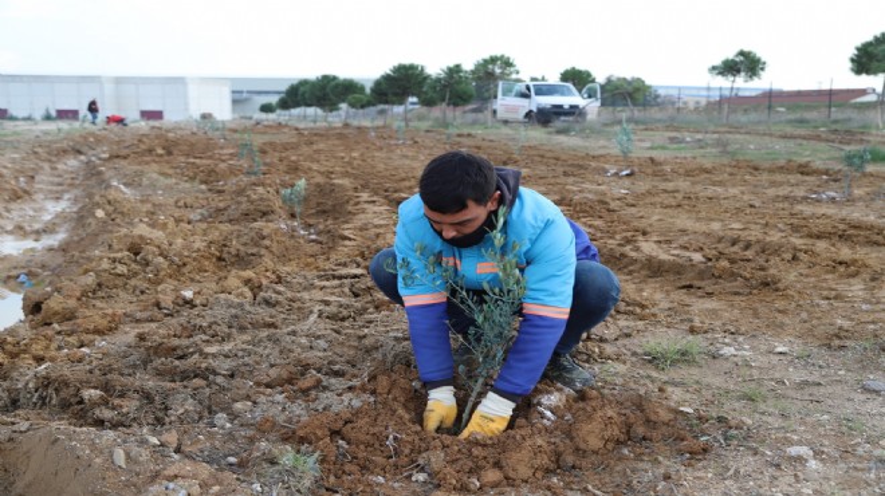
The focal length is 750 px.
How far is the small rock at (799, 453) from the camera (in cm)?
249.8
